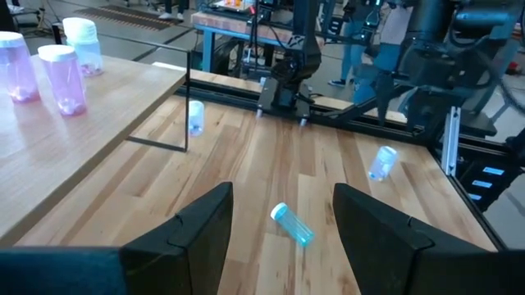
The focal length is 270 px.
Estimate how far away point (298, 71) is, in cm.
57.4
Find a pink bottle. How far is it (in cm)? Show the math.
Location: (17, 72)
Edge pixels: (20, 34), (20, 102)
Apparent span = 102 − 34 = 68 px
Actual span ≈ 6.5 cm
Distance = focal length × actual span / apparent span = 270 × 6.5 / 68 = 25.8 cm
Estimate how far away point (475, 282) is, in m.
0.05
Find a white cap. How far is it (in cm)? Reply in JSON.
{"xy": [53, 53], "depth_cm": 22.5}
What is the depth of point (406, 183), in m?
0.50
